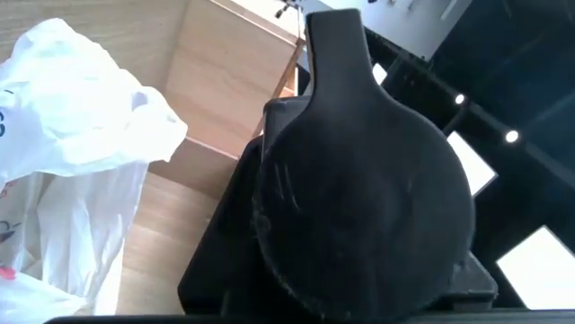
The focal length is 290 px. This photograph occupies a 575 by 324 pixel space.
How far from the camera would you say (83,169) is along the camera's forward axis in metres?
0.233

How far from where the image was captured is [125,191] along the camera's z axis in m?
0.434

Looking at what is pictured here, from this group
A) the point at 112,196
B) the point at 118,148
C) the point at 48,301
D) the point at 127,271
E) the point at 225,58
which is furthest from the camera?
the point at 225,58

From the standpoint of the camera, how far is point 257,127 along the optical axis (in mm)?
757

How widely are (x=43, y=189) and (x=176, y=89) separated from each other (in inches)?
15.47

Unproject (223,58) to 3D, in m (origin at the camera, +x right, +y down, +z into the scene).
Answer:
(-0.146, -0.232, 0.675)

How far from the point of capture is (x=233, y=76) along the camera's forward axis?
0.693m

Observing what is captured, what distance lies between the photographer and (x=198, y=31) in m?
0.649

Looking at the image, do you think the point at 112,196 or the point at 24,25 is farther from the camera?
the point at 112,196

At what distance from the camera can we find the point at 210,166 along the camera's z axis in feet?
2.549

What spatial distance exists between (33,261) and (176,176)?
40.6 cm

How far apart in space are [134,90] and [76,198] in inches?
8.73

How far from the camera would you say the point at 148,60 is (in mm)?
555

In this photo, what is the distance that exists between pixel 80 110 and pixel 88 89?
0.096 feet

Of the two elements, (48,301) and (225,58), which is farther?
(225,58)

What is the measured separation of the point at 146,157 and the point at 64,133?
6.8 centimetres

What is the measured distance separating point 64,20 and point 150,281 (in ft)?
1.499

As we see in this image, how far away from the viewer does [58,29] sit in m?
0.273

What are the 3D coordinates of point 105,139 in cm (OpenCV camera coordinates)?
(-15.3, -1.7, 24.7)

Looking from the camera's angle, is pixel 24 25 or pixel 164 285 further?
pixel 164 285

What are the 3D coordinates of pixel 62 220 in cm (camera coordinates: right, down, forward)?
(-31.6, 8.6, 40.9)

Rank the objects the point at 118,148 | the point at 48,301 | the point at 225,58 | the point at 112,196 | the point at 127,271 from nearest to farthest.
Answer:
the point at 118,148, the point at 48,301, the point at 112,196, the point at 127,271, the point at 225,58

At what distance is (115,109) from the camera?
0.267 metres
